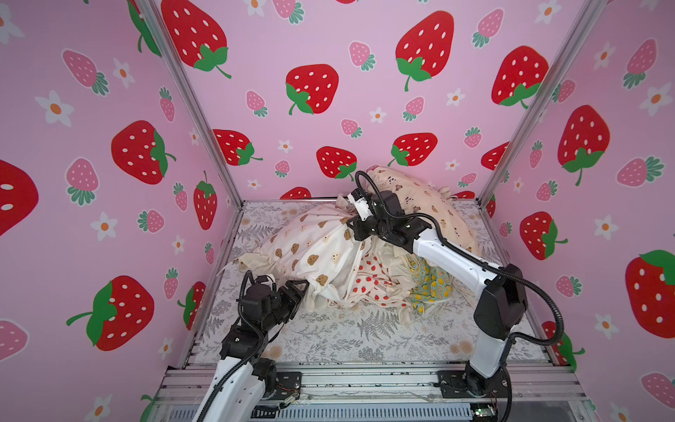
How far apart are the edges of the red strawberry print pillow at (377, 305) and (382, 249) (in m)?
0.197
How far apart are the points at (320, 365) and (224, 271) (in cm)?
51.3
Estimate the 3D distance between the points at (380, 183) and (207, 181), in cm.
69.0
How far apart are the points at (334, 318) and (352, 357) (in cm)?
13.7
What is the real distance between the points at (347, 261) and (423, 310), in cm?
30.9
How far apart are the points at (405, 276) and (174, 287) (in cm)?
75.3
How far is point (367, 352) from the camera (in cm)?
81.7
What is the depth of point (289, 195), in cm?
126.4
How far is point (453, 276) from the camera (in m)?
0.554
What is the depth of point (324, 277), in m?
0.783
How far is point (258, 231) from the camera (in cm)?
113.4
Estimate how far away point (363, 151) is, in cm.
108.8
